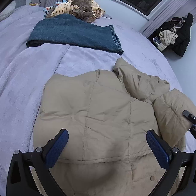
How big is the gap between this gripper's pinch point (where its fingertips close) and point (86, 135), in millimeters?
50

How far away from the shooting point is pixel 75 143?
0.142 metres

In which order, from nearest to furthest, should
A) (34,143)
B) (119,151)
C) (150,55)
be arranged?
(34,143), (119,151), (150,55)

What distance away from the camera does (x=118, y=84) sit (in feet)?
0.795

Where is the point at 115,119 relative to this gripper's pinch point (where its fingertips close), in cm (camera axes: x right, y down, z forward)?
(2.7, 0.4, 6.5)

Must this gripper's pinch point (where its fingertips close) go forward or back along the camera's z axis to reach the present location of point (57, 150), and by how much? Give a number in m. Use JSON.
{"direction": "back", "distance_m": 0.050}

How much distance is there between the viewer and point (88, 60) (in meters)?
0.302

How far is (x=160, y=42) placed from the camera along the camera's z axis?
3.791ft

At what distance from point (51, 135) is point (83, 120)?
0.221 ft

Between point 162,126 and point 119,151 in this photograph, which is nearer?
point 119,151

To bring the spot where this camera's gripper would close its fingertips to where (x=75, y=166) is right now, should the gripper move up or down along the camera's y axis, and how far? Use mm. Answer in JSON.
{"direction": "down", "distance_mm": 78}

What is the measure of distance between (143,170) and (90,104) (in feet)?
0.667

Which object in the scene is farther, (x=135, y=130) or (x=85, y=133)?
(x=135, y=130)

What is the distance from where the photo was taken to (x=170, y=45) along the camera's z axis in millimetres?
1071

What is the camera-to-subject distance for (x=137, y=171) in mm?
149

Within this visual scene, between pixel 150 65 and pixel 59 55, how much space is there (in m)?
0.555

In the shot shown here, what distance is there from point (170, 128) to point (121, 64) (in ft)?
0.782

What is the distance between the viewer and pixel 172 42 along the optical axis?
0.980 m

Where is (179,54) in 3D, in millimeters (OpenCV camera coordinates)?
(1453, -835, 1083)

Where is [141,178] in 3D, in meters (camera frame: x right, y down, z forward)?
(0.097, 0.188, 0.139)

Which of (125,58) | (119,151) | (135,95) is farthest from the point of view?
(125,58)

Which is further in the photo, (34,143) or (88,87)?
(88,87)

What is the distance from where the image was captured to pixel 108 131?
0.572 ft

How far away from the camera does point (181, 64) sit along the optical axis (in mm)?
1097

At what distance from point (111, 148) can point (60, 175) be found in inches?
4.38

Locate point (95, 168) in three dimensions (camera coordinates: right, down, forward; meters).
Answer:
(-0.008, 0.130, 0.137)

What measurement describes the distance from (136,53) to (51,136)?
610 millimetres
